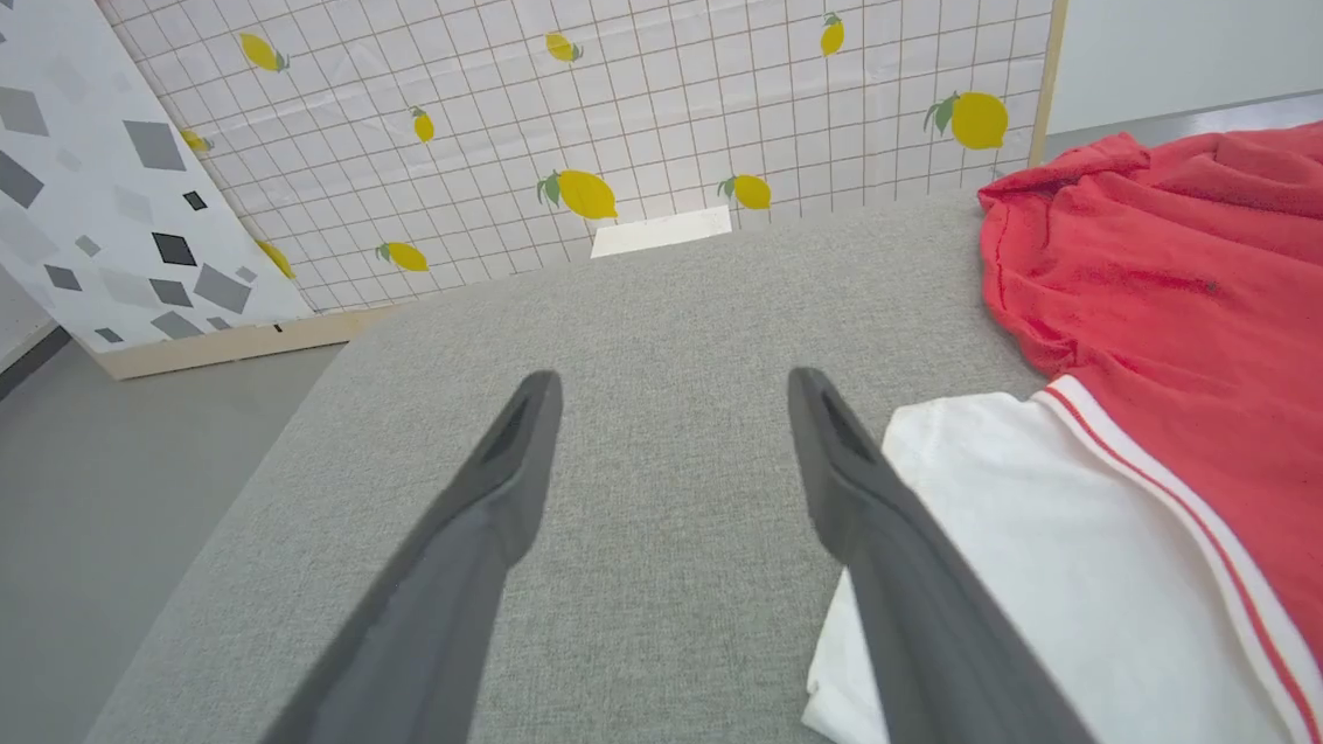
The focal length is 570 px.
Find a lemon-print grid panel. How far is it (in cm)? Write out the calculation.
Location: (654, 101)
Opposite edges: (187, 128), (1036, 128)
Apparent span = 1036 - 187 = 849 px
Actual span: about 126.8 cm
Depth = focal length * actual span / apparent span = 570 * 126.8 / 849 = 85.1 cm
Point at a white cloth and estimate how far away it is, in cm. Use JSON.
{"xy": [1028, 554], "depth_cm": 17.9}
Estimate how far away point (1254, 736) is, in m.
0.133
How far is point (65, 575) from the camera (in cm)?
84.0
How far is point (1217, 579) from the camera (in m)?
0.157
